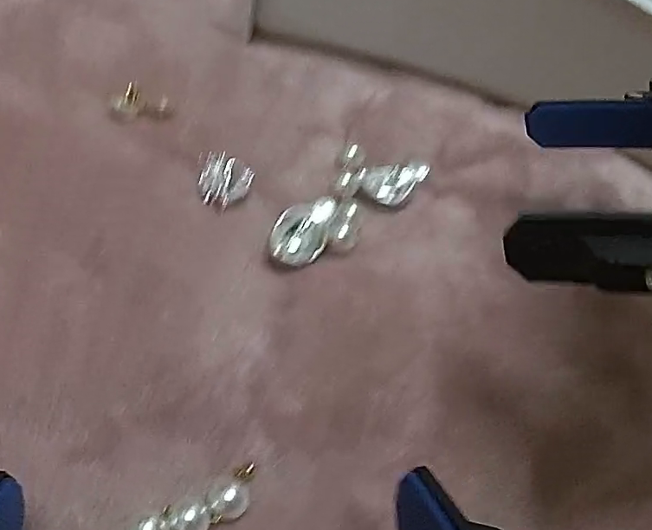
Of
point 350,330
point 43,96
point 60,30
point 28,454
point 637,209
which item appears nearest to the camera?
point 28,454

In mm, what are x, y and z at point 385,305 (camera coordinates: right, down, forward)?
(20, 13, 179)

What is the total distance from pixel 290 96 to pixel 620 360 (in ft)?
0.592

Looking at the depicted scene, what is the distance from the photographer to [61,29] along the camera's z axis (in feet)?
0.740

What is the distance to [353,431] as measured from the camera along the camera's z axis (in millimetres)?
150

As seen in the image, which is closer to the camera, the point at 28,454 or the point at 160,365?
the point at 28,454

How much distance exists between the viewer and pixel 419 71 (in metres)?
0.289

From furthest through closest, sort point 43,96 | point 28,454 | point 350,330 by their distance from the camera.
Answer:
point 43,96 → point 350,330 → point 28,454

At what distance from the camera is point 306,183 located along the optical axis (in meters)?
0.204

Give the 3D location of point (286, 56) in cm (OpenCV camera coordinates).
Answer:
(-1.6, -10.8, 26.1)

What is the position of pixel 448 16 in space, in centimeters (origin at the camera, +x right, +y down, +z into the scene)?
(7.0, -13.1, 25.6)

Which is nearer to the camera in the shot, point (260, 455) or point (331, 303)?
point (260, 455)

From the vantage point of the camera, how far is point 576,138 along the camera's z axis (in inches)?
7.50

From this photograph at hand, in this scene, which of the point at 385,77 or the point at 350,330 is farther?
the point at 385,77

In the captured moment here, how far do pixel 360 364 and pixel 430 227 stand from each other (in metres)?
0.070

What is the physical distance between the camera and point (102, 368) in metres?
0.137

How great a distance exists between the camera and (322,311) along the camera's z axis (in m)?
0.171

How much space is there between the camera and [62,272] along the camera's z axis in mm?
150

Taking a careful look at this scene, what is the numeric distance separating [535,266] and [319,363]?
0.071m

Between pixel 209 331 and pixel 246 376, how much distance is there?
0.058ft

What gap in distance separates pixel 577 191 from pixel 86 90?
235mm

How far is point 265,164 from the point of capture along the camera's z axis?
0.671 ft

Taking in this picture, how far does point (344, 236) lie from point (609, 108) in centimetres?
11.7
